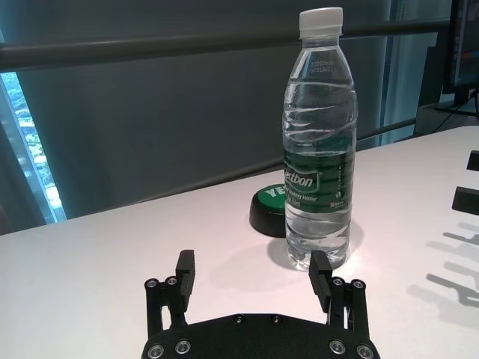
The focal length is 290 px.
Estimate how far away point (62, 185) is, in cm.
81.6
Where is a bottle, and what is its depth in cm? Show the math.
Pixel: (319, 112)
Opposite edges: (283, 138), (355, 138)
Size in pixels = 355 - 283 = 72 px
Physical size ≈ 5.8 cm
Distance = focal length * physical size / size in pixels = 290 * 5.8 / 72 = 23.4 cm
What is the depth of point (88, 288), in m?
0.289
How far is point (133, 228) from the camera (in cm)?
38.7
